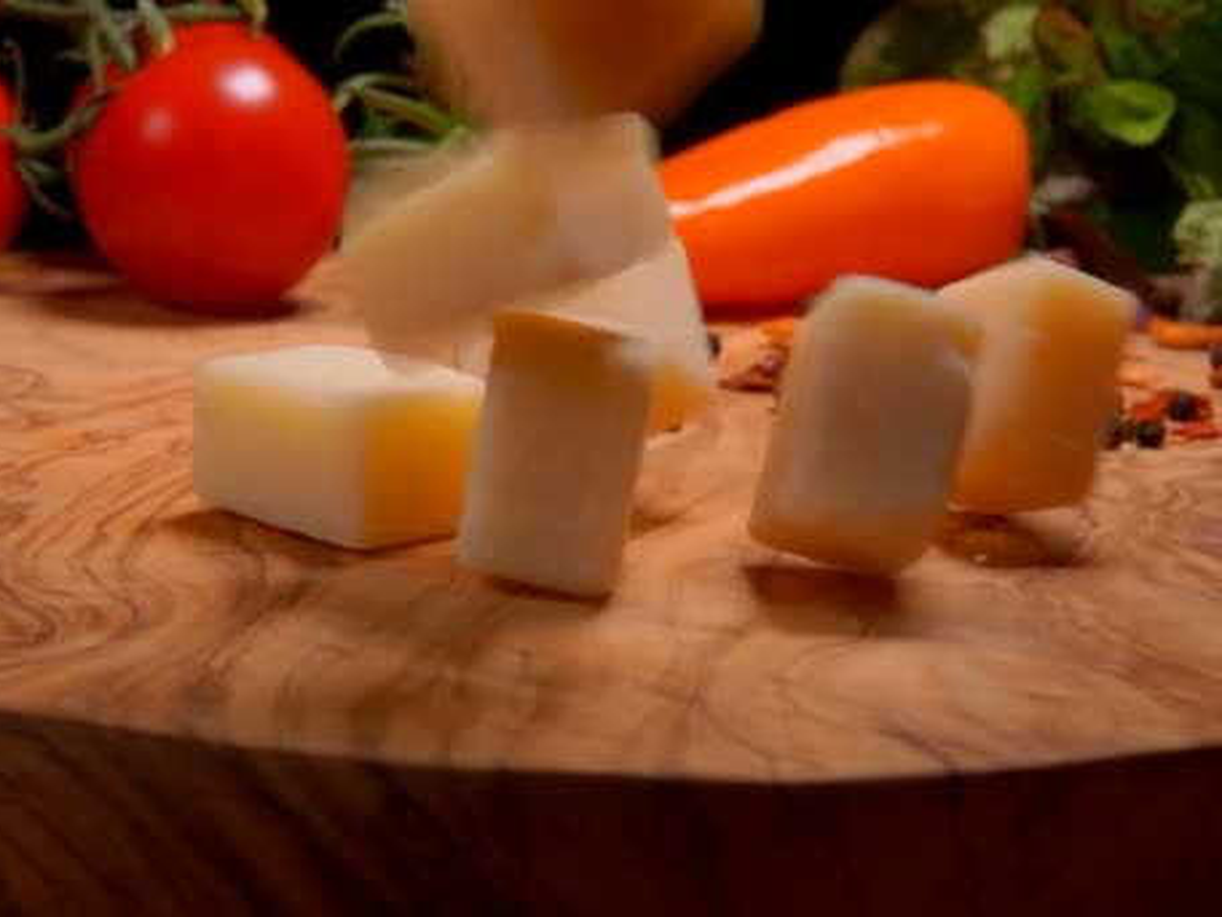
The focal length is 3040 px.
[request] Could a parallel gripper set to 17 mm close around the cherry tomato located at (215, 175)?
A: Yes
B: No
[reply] B: No
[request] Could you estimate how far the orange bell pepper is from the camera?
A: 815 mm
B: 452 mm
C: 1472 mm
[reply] B: 452 mm
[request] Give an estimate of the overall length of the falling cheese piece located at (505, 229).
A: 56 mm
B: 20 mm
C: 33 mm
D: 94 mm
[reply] C: 33 mm
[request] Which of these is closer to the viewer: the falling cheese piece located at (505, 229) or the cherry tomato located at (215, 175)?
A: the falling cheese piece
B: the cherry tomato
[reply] A: the falling cheese piece
